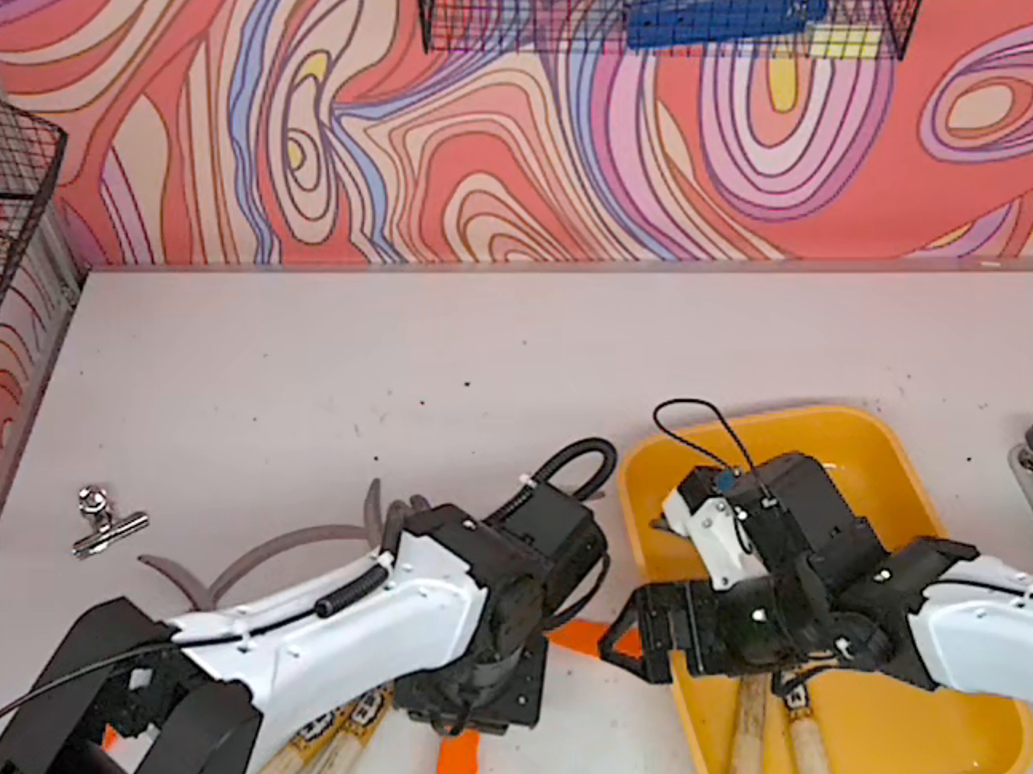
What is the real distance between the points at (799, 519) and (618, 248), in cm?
60.2
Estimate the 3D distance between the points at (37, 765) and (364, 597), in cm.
16.0
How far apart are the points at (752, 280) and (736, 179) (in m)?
0.126
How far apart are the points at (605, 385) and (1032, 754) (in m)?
0.492
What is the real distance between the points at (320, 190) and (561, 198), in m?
0.246
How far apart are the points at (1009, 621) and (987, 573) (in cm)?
4.5
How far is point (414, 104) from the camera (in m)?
1.123
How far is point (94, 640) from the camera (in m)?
0.486
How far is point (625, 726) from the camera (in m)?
0.914
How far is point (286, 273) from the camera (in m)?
1.281
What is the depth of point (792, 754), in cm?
88.4
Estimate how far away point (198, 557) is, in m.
1.006
